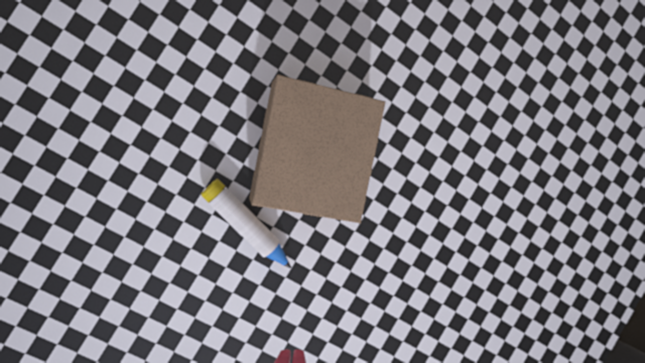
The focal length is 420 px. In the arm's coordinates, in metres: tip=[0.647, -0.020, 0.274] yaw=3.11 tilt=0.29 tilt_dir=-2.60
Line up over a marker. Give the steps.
Marker: pixel (244, 222)
Going straight down, the gripper lands at: (254, 227)
Gap right in the picture ≈ -0.007 m
Gap up in the picture ≈ 0.005 m
Picture right, in the arm's axes = (cos(yaw), sin(yaw)) = (cos(3.11), sin(3.11)) = (-1.000, 0.032)
Picture up, in the arm's axes = (-sin(yaw), cos(yaw)) = (-0.032, -1.000)
Move = gap right · picture right + gap up · picture up = -0.007 · (-1.000, 0.032) + 0.005 · (-0.032, -1.000) = (0.007, -0.005) m
Target = tip + move = (0.647, -0.020) + (0.007, -0.005) = (0.654, -0.025) m
Length of the move = √(0.007² + (-0.005)²) = 0.009 m
Lined up before the move (within 0.02 m)? 0.009 < 0.02, so yes
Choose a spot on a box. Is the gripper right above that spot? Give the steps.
Box: pixel (316, 150)
Going straight down, the gripper lands at: (254, 227)
Gap right in the picture ≈ 0.046 m
Gap up in the picture ≈ 0.058 m
Picture right, in the arm's axes = (cos(yaw), sin(yaw)) = (cos(3.11), sin(3.11)) = (-1.000, 0.032)
Picture up, in the arm's axes = (-sin(yaw), cos(yaw)) = (-0.032, -1.000)
Move = gap right · picture right + gap up · picture up = 0.046 · (-1.000, 0.032) + 0.058 · (-0.032, -1.000) = (-0.048, -0.057) m
Target = tip + move = (0.647, -0.020) + (-0.048, -0.057) = (0.599, -0.077) m
Length of the move = √((-0.048)² + (-0.057)²) = 0.075 m
Lined up (within 0.02 m)? 0.075 ≥ 0.02, so no
